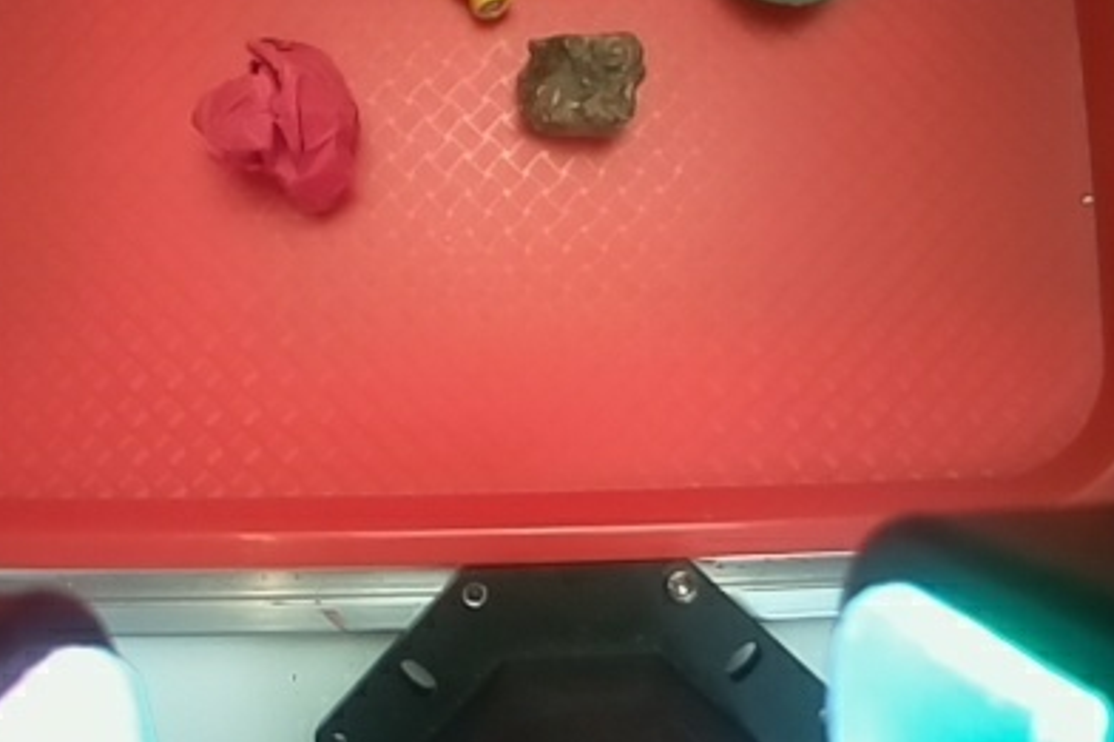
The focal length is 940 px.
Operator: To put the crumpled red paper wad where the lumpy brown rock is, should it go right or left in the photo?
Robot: Right.
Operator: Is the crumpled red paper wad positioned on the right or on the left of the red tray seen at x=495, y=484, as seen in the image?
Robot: Left.
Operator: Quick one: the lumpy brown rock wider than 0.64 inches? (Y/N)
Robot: Y.
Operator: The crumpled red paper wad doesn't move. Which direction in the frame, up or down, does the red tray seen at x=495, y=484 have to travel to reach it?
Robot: Up.
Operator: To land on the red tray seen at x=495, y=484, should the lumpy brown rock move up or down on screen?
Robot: Down.
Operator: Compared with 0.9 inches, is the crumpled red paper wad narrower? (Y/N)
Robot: N.
